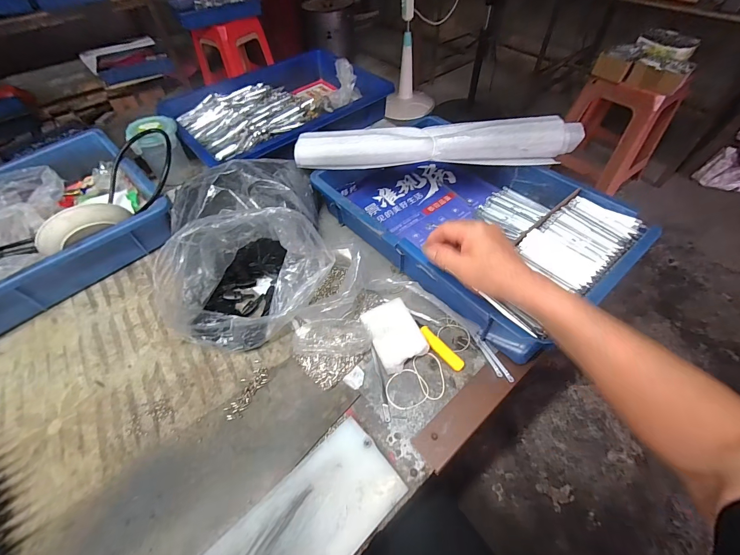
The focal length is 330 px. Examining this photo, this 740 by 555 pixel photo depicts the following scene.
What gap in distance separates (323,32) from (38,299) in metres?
2.110

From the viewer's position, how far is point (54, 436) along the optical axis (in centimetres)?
37.3

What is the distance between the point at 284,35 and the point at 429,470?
2.425m

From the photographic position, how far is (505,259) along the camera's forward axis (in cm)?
30.4

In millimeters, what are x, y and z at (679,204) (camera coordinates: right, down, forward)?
(1299, -307, 1380)

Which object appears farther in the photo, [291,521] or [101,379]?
[101,379]

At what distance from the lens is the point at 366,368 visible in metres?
0.412

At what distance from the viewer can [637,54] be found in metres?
1.161

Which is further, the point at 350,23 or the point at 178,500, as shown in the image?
the point at 350,23

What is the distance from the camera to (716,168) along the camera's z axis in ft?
4.700

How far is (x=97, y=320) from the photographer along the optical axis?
46.6cm

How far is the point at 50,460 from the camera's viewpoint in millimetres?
358

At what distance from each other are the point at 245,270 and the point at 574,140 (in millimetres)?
529

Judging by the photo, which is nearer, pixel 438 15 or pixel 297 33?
pixel 438 15

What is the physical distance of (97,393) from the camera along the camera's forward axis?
15.91 inches

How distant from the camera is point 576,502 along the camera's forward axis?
0.819 metres

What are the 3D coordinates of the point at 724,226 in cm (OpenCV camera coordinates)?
(141.4, -20.4, 131.3)

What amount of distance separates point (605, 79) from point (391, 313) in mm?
1380

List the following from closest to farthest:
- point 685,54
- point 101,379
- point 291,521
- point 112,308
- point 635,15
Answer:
point 291,521 < point 101,379 < point 112,308 < point 685,54 < point 635,15

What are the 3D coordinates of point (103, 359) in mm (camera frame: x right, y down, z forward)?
(-347, 106, 428)

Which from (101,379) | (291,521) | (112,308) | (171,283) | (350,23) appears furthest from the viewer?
(350,23)

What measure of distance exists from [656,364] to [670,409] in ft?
0.107

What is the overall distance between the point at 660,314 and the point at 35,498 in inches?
61.38
